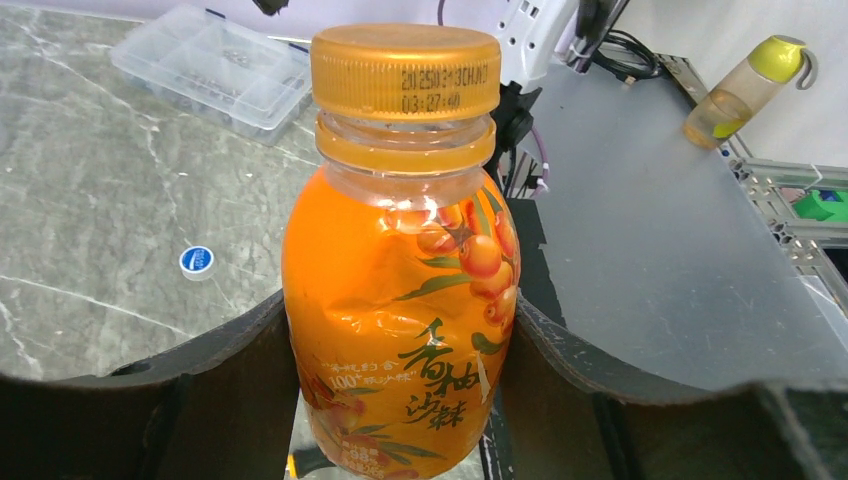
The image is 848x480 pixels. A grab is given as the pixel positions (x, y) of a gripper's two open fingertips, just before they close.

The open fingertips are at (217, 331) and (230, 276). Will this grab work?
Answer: No

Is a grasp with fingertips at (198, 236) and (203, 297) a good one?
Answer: Yes

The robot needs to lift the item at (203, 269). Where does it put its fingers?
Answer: [[171, 276], [227, 256]]

